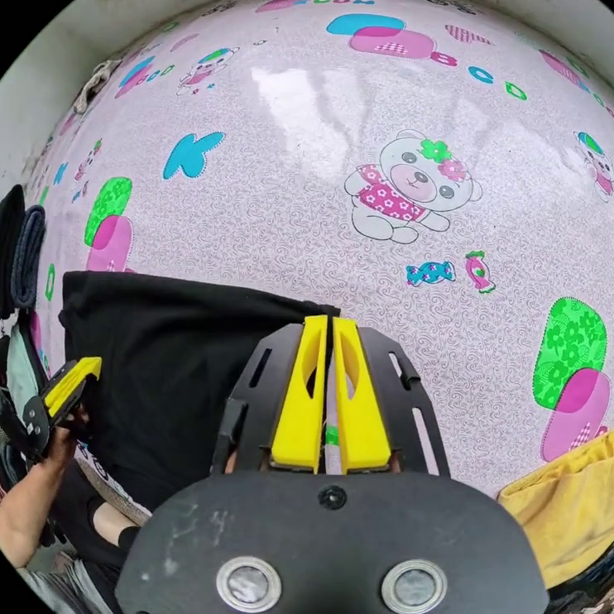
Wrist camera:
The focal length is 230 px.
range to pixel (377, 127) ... 342 mm.
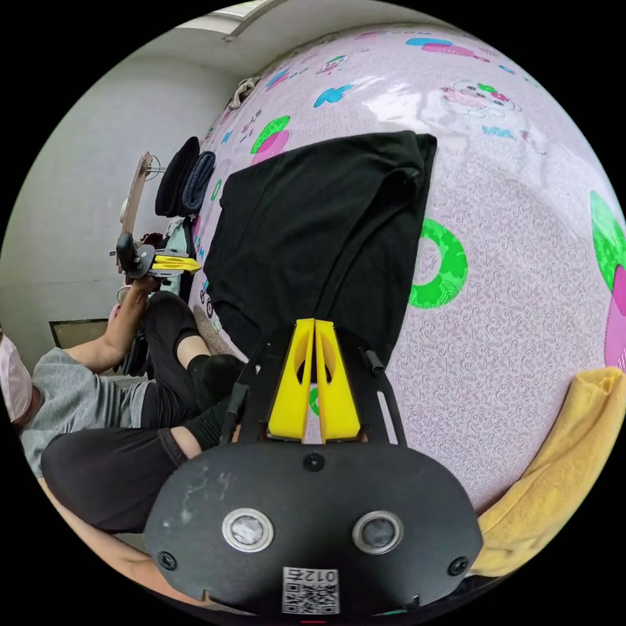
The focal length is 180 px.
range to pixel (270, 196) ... 467 mm.
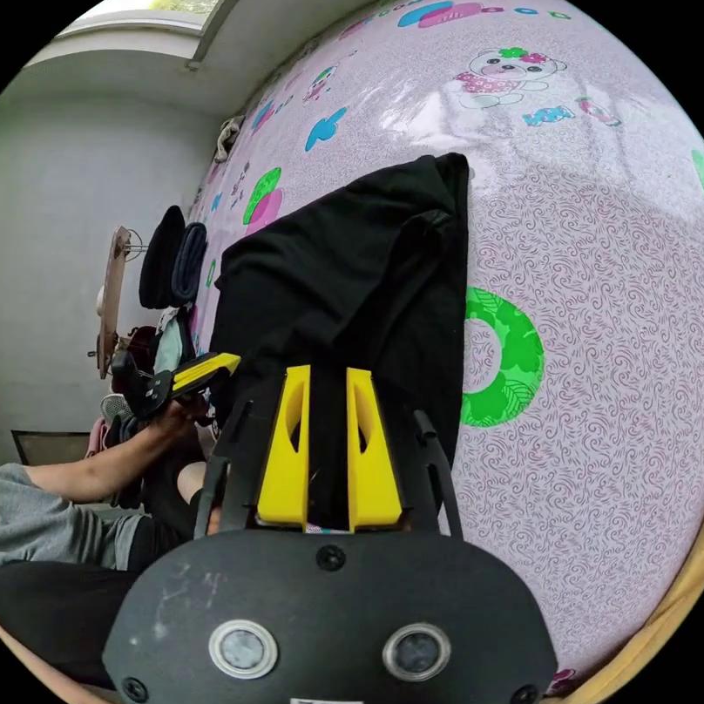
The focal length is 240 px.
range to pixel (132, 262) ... 1656 mm.
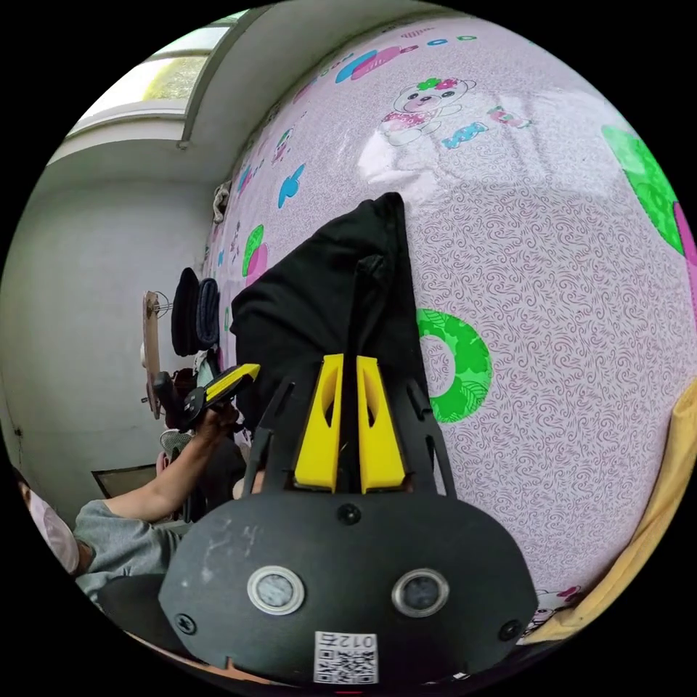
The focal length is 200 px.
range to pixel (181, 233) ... 1816 mm.
